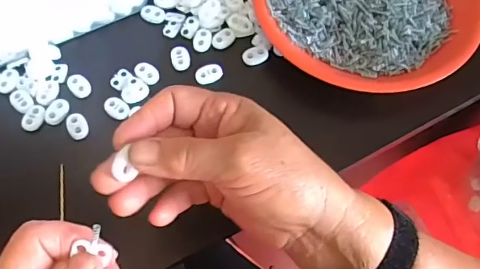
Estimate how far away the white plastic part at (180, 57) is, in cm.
38.3
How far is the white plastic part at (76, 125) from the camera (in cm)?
35.4
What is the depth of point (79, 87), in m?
0.369
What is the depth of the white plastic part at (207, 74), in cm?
37.5
